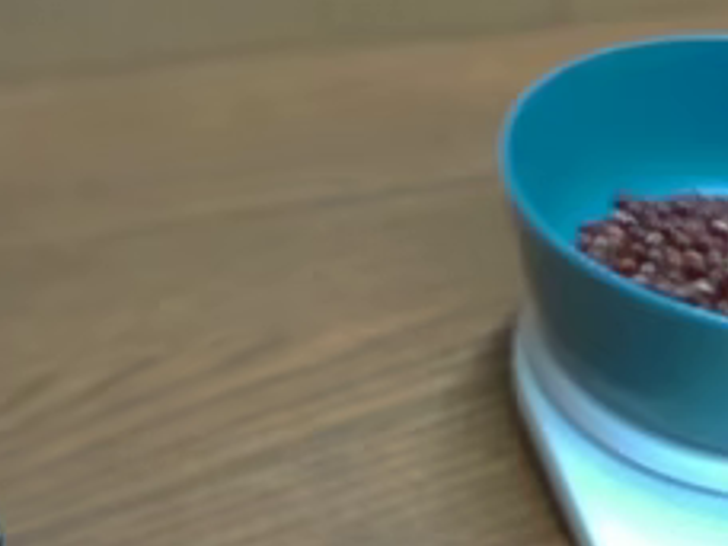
Which sits closer to the camera, the spot at pixel (x=439, y=304) or the spot at pixel (x=630, y=439), in this frame? the spot at pixel (x=630, y=439)
Is the spot at pixel (x=4, y=336) further back in the scene than the spot at pixel (x=311, y=84)? nope
need distance the spot at pixel (x=4, y=301) to the spot at pixel (x=215, y=416) approx. 11.4 cm
What is the true 3D distance from the spot at pixel (x=4, y=336) to the spot at pixel (x=630, y=439)? approx. 23.9 cm
depth from camera for the spot at pixel (x=215, y=416) approx. 37.1 cm
